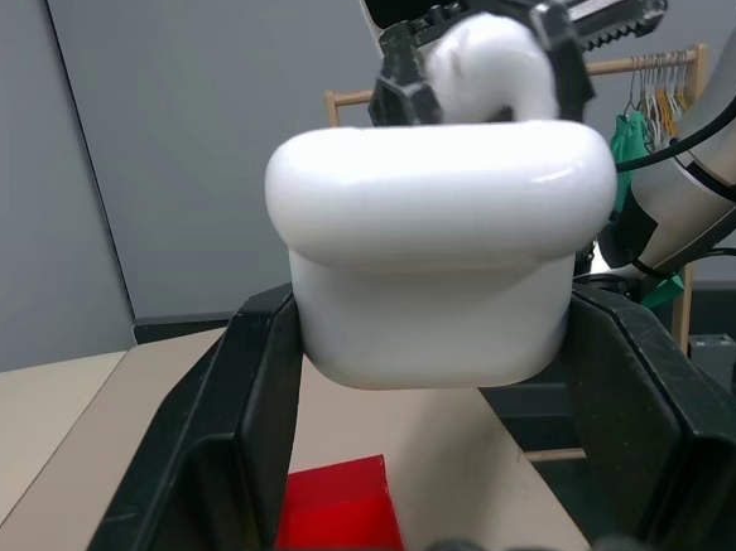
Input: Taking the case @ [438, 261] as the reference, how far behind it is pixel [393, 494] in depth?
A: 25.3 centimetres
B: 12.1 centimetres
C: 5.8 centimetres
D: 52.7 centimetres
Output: A
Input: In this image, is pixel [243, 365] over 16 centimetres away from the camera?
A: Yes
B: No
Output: B
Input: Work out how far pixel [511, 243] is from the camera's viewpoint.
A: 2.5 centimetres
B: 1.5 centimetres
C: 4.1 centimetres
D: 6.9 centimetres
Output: D
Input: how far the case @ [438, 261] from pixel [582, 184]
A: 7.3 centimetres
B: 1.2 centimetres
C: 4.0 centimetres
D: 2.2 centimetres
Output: D
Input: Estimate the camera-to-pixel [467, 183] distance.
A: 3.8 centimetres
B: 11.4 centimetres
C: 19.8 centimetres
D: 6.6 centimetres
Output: D
